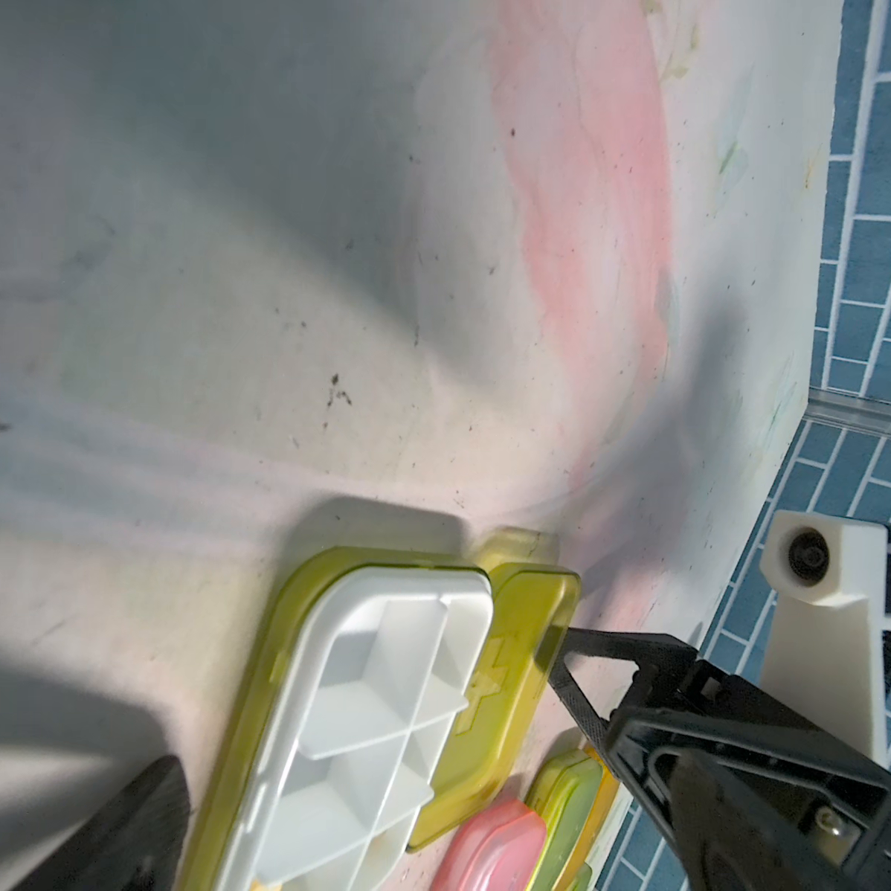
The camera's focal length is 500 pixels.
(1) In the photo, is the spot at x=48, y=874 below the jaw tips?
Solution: yes
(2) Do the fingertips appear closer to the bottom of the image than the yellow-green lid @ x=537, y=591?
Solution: yes
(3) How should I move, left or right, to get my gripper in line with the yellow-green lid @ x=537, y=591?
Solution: right
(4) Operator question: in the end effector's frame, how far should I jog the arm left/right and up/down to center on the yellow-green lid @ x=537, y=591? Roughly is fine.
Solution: right by 4 cm and down by 3 cm
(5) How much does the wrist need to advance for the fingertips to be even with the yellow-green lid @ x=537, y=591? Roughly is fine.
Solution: approximately 8 cm
